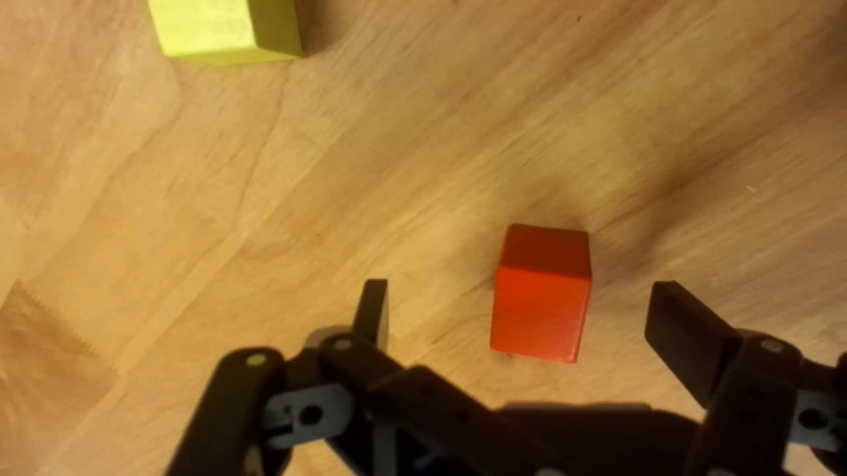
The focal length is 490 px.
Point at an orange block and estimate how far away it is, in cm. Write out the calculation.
Position in the image: (539, 314)
Edge pixels: (532, 357), (550, 228)
Size in pixels = √((550 − 532)² + (357 − 228)²) = 130 px
Physical size ≈ 4.4 cm
Distance = focal length × physical size / size in pixels = 490 × 4.4 / 130 = 16.6 cm
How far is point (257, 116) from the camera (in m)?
0.185
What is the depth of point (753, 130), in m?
0.143
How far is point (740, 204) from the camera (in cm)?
15.3
